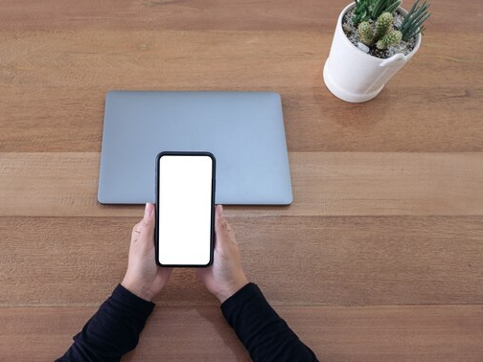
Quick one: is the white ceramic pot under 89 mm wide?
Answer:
Nope.
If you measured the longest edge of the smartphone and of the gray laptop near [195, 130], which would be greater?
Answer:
gray laptop
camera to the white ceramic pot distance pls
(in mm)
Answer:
814
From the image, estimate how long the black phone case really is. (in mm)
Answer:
156
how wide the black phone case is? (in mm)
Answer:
77
